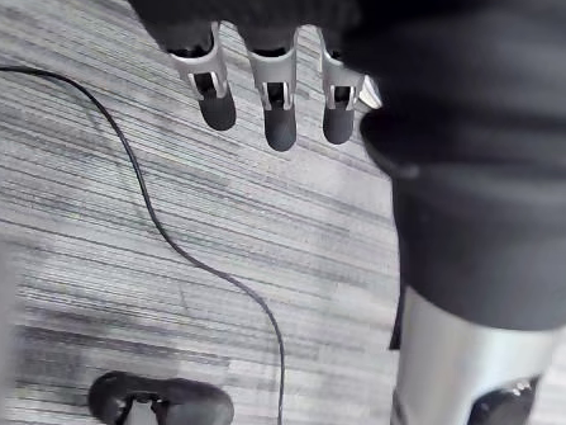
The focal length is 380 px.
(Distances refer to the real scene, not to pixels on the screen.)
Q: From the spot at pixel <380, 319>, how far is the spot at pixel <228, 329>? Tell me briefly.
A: I get 0.275 m.
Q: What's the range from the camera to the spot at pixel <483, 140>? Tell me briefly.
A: The depth is 0.067 m.
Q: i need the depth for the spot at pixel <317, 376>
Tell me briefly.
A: It's 0.663 m away.
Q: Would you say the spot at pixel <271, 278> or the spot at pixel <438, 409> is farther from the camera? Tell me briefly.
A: It would be the spot at pixel <271, 278>.
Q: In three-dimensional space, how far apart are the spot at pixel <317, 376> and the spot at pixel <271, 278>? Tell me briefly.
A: Roughly 0.188 m.
